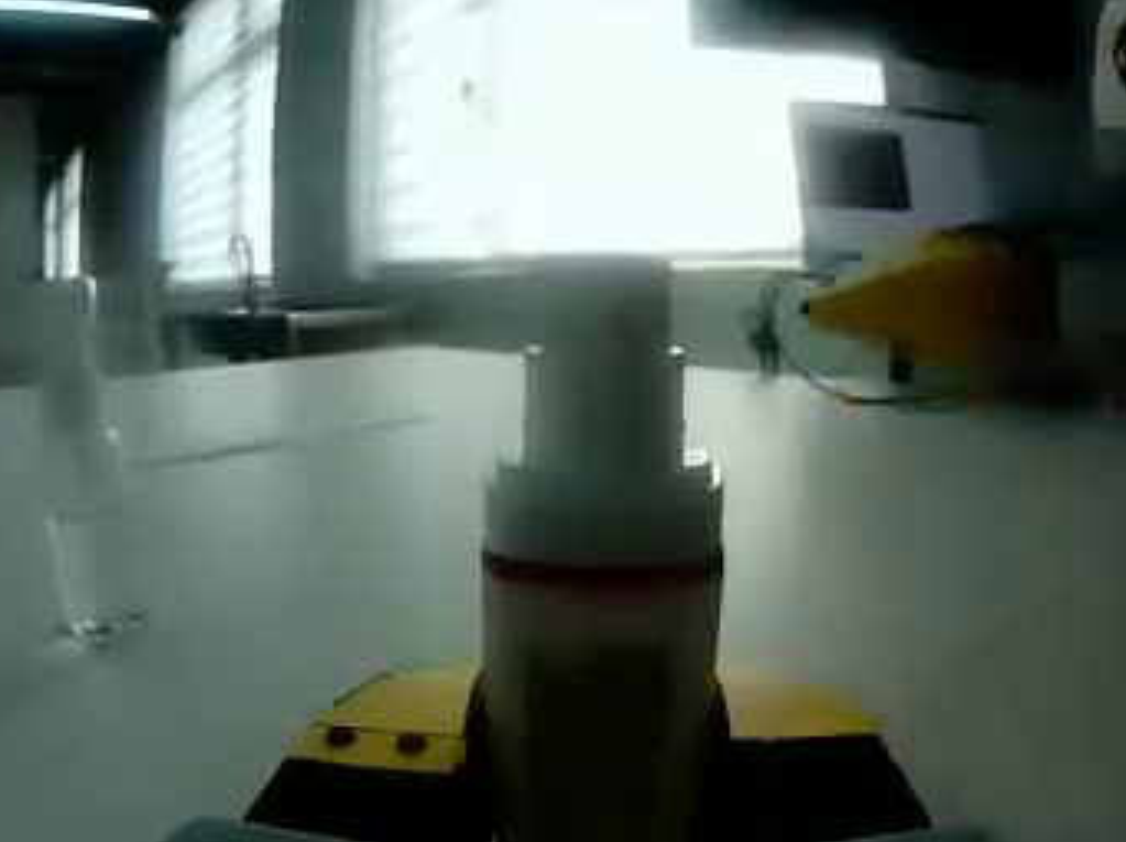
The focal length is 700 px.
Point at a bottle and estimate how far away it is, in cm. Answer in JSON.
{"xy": [605, 516], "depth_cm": 7.5}
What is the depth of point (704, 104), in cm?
151.7
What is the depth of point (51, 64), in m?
3.54
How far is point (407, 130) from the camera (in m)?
2.21
